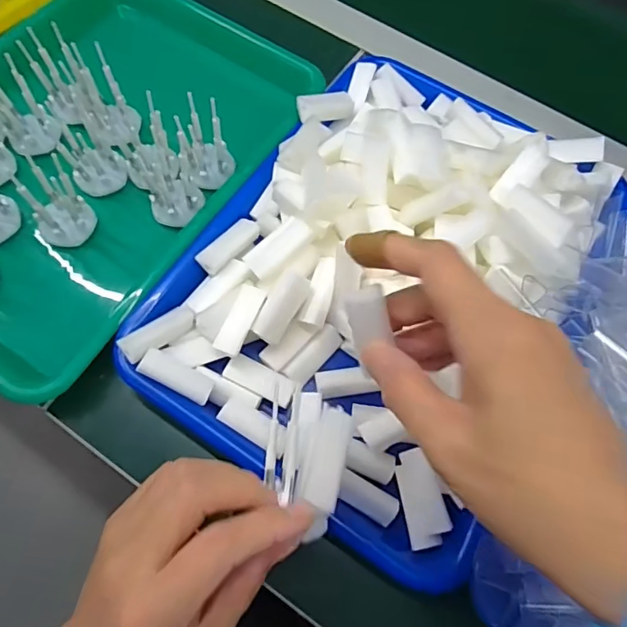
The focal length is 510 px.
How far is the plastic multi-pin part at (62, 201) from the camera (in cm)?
35.3
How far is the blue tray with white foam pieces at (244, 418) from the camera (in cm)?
34.2
